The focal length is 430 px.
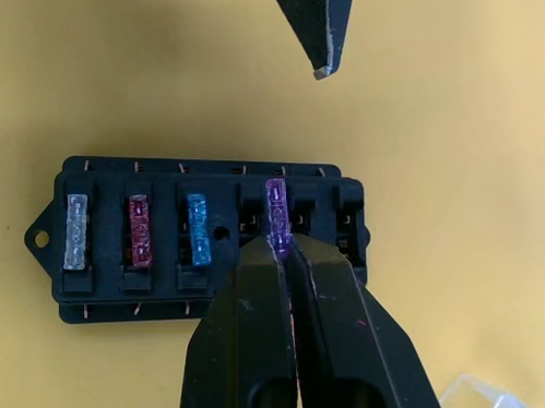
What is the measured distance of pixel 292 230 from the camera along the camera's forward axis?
13.5 centimetres

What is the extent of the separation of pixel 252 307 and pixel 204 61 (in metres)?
0.107

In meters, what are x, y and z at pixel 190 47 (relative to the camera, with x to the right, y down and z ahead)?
(-0.028, -0.054, 0.148)

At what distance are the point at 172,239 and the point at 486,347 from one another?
5.22 inches

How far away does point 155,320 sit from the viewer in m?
0.128

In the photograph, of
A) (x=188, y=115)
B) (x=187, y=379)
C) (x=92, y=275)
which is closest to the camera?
(x=187, y=379)

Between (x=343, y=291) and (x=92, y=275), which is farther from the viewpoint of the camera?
(x=92, y=275)

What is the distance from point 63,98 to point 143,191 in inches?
1.89

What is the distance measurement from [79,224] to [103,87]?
5.3 cm

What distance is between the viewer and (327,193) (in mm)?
135

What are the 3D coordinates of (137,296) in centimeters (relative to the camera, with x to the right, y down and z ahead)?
(-3.7, 2.5, 11.5)

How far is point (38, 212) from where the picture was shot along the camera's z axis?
0.429ft

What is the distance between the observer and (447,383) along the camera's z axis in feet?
0.540

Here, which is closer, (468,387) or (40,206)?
(40,206)

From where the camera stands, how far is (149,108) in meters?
0.143

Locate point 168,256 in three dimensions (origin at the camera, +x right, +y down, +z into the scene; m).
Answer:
(-0.029, 0.015, 0.118)

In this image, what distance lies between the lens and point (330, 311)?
67 millimetres

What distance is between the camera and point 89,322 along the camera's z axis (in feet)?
0.404

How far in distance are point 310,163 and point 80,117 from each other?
8.1 cm

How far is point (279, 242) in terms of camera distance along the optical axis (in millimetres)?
107

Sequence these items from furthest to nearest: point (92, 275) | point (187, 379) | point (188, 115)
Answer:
point (188, 115) → point (92, 275) → point (187, 379)

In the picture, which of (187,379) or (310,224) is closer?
(187,379)
